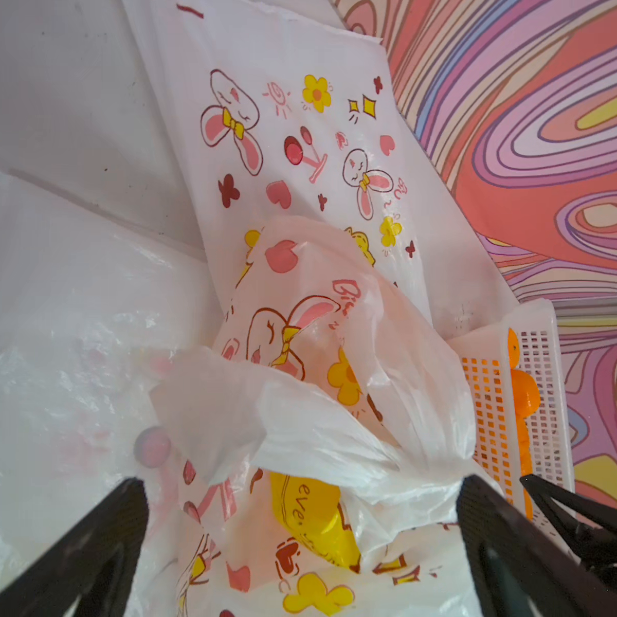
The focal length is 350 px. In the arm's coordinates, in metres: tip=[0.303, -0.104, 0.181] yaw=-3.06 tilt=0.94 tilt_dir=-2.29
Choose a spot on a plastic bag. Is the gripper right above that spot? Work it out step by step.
Plastic bag: pixel (77, 305)
Where the gripper would land: (111, 418)
Gap right in the image ≈ -0.022 m
Gap up in the image ≈ 0.063 m
Image right, in the arm's axes = (cos(yaw), sin(yaw)) = (cos(-3.06), sin(-3.06)) = (-0.997, -0.082)
Image up, in the arm's axes = (-sin(yaw), cos(yaw)) = (0.082, -0.997)
Move = gap right × image right + gap up × image up = -0.022 × (-0.997, -0.082) + 0.063 × (0.082, -0.997) = (0.027, -0.061) m
New position = tip + move = (0.303, -0.104) + (0.027, -0.061) = (0.330, -0.165) m
Distance to move = √(0.027² + (-0.061)²) = 0.067 m
Lined up (within 0.02 m)? 0.067 ≥ 0.02, so no
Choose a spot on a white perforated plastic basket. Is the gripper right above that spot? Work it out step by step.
White perforated plastic basket: pixel (481, 348)
Where the gripper would land: (111, 418)
Gap right in the image ≈ 0.399 m
Gap up in the image ≈ 0.040 m
Image right, in the arm's axes = (cos(yaw), sin(yaw)) = (cos(-3.06), sin(-3.06)) = (-0.997, -0.082)
Image up, in the arm's axes = (-sin(yaw), cos(yaw)) = (0.082, -0.997)
Move = gap right × image right + gap up × image up = 0.399 × (-0.997, -0.082) + 0.040 × (0.082, -0.997) = (-0.395, -0.073) m
New position = tip + move = (0.303, -0.104) + (-0.395, -0.073) = (-0.092, -0.177) m
Distance to move = √((-0.395)² + (-0.073)²) = 0.402 m
Lined up (within 0.02 m)? 0.402 ≥ 0.02, so no
